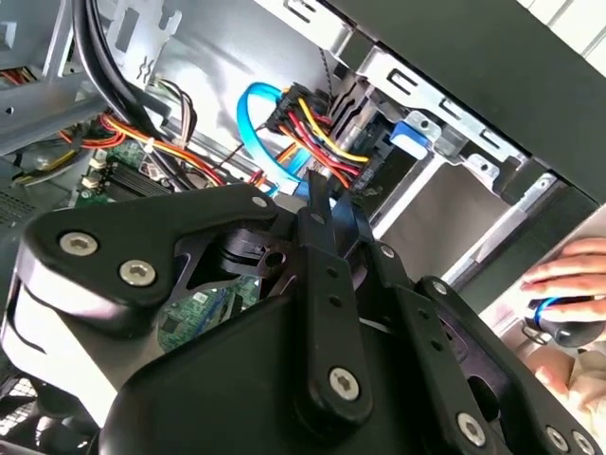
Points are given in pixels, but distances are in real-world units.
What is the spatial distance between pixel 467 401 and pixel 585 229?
38.4 centimetres

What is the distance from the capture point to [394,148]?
0.171 meters

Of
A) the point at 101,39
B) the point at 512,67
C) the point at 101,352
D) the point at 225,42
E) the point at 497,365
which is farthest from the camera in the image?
the point at 225,42

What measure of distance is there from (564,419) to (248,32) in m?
0.297

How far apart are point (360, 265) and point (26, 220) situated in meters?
0.295

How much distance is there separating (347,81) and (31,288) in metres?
0.253

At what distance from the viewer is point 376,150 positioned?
0.570 ft

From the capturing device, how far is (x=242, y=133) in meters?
0.163

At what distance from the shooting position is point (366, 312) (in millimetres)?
108

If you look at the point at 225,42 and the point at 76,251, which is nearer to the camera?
the point at 76,251

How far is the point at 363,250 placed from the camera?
127 millimetres

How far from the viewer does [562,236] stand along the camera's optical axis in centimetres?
16.8

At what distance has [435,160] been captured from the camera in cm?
17.3

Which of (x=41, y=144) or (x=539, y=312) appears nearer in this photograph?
(x=41, y=144)

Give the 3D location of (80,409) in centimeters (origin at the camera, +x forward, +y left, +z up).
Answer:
(32.6, 19.5, -16.2)

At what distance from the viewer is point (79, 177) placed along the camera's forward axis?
1.117ft

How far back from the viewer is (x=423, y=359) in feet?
0.252

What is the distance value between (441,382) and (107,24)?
319mm

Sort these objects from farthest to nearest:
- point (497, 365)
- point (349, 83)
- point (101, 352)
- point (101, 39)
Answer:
point (349, 83) → point (101, 39) → point (497, 365) → point (101, 352)

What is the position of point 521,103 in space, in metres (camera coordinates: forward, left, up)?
(0.142, -0.084, 0.047)

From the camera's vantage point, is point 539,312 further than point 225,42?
Yes

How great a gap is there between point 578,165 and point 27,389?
1.431 ft

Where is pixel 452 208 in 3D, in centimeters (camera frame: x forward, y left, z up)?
(24.9, -10.0, 1.2)
